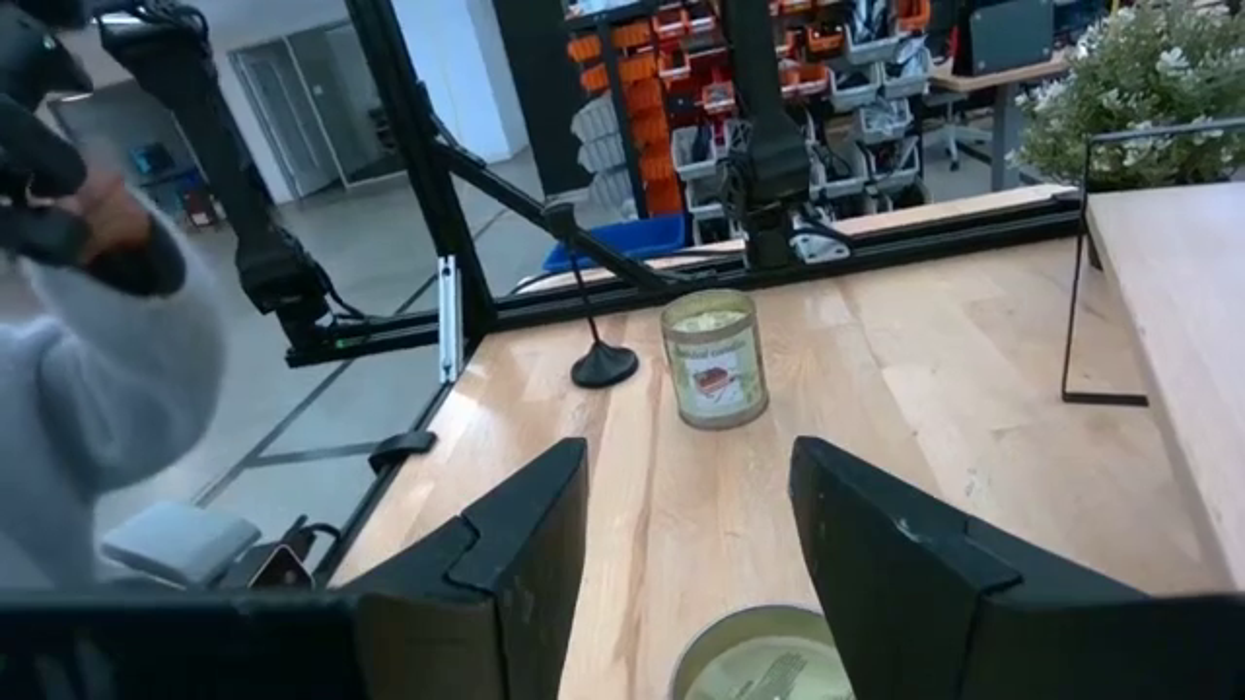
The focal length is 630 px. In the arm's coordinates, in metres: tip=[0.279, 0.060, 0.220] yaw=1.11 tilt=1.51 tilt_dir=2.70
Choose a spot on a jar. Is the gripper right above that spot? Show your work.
Jar: at (714, 360)
Where the gripper would land: below the picture
Gap right in the picture ≈ 0.022 m
Gap up in the picture ≈ 0.343 m
Picture right, in the arm's axes = (cos(yaw), sin(yaw)) = (cos(1.11), sin(1.11)) = (0.445, 0.896)
Picture up, in the arm's axes = (-sin(yaw), cos(yaw)) = (-0.896, 0.445)
Move = gap right · picture right + gap up · picture up = 0.022 · (0.445, 0.896) + 0.343 · (-0.896, 0.445) = (-0.298, 0.172) m
Goal = tip + move = (0.279, 0.060) + (-0.298, 0.172) = (-0.019, 0.232) m
Length of the move = √((-0.298)² + 0.172²) = 0.344 m
Lined up (within 0.02 m)? 0.344 ≥ 0.02, so no
